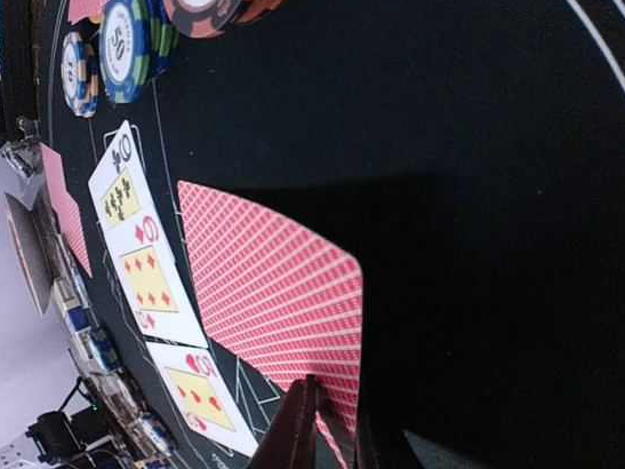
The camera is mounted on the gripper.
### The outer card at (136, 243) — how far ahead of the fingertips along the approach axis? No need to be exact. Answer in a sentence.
Looking down the gripper's axis, the fingertips are behind the outer card at (136, 243) by 0.08 m.

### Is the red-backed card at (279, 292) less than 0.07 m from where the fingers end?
Yes

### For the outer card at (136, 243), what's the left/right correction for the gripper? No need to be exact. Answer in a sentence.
Lining my fingers up with the outer card at (136, 243) takes a sideways move of 0.09 m left.

